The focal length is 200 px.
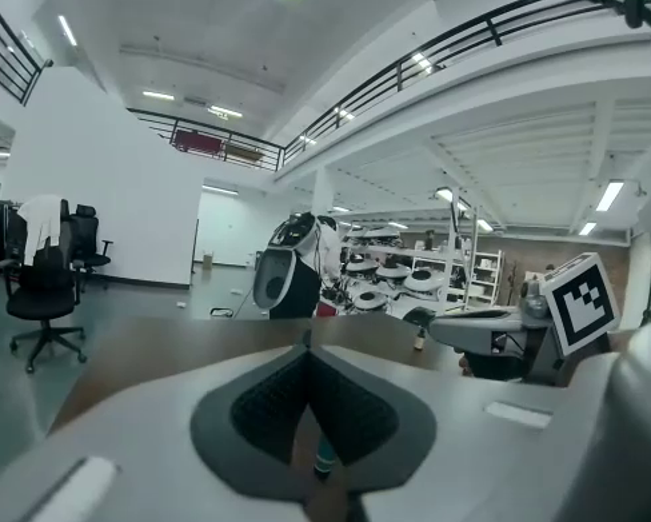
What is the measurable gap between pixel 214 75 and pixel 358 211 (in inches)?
250.36

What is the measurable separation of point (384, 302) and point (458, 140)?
7.209ft

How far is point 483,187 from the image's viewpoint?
3139 mm

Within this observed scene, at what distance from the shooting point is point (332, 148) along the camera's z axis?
2.808 metres

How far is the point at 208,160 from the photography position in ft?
12.963

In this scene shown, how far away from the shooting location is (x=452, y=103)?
1.320 meters

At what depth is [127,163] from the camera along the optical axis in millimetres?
2051

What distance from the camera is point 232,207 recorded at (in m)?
5.282

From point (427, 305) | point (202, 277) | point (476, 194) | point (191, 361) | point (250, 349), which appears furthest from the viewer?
point (202, 277)

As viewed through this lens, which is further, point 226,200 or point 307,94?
point 226,200

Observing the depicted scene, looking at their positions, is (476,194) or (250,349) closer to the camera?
(250,349)

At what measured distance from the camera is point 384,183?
4.041 meters

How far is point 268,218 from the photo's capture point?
234.94 inches

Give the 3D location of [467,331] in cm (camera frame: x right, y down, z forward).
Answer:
(14.4, 7.2, 18.0)

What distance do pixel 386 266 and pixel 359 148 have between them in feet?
4.901

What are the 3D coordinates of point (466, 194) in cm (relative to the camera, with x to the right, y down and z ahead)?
(273.5, -124.5, 340.2)

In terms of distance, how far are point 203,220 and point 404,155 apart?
16.493ft

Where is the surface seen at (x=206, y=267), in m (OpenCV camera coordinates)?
(-3.098, 0.202, 4.736)

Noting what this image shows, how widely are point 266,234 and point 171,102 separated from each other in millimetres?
5978

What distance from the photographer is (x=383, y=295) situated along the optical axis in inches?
93.60

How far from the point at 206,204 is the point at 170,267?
9.125 ft

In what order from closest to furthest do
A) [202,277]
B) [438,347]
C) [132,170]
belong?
[438,347] → [132,170] → [202,277]

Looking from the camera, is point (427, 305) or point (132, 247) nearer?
point (427, 305)
